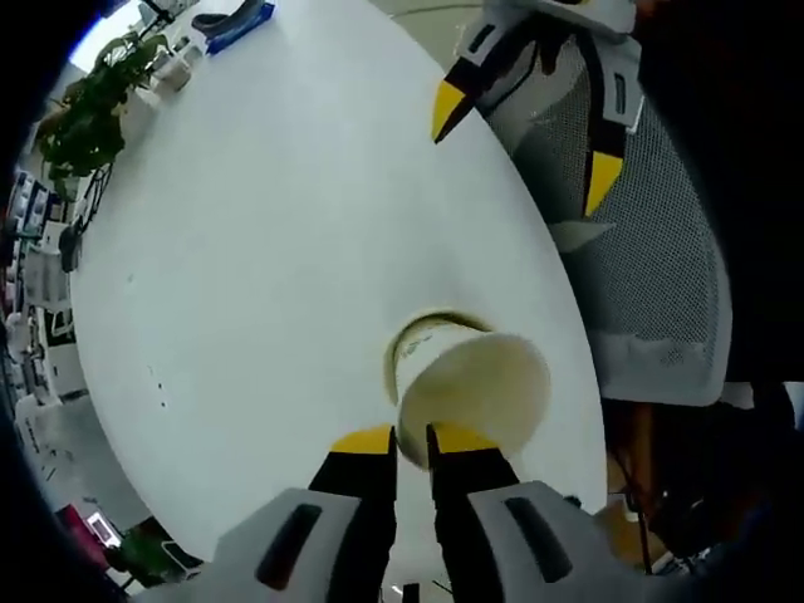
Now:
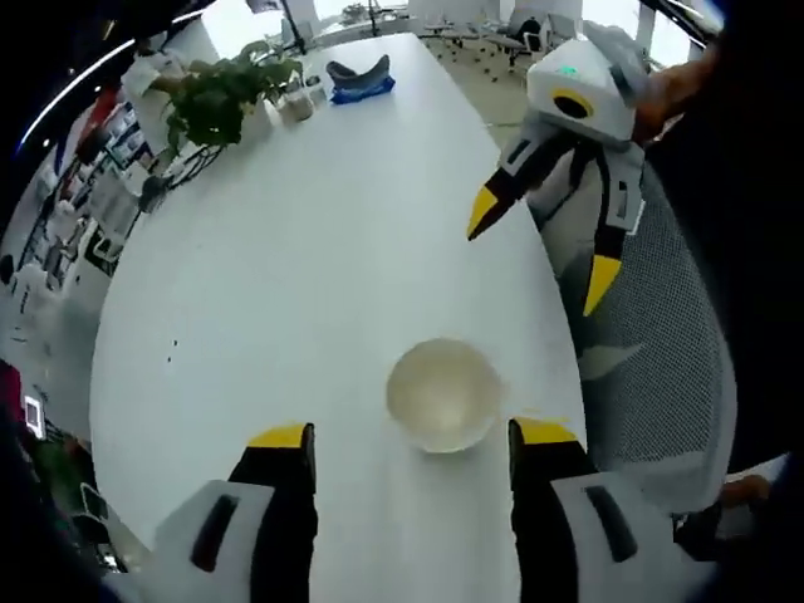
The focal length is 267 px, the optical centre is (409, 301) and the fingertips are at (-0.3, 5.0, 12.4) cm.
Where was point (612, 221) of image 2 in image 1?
[609, 116]
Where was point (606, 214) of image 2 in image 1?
[601, 107]
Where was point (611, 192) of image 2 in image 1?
[605, 85]
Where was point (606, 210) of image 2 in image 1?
[601, 103]
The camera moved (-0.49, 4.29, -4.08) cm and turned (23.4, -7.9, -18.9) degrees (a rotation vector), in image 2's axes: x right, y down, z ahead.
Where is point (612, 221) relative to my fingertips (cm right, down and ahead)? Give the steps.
Same point in image 1: (609, 116)
Lens distortion: too large to triangulate
Depth by eye ≈ 14.2 cm
Right of the camera ≈ 14.4 cm
Down from the camera ≈ -5.7 cm
Offset = (right, down, depth) − fingertips = (14.4, -5.7, 14.2) − (-0.3, 5.0, 12.4) = (14.7, -10.7, 1.8) cm
If I closed now, would that point be between the fingertips? no
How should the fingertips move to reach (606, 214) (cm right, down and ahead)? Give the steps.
Same point in image 1: (601, 107)
Lens distortion: too large to triangulate
Depth by eye ≈ 14.5 cm
Right of the camera ≈ 14.1 cm
Down from the camera ≈ -6.3 cm
Offset = (right, down, depth) − fingertips = (14.1, -6.3, 14.5) − (-0.3, 5.0, 12.4) = (14.4, -11.3, 2.1) cm
If I closed now, would that point be between the fingertips? no
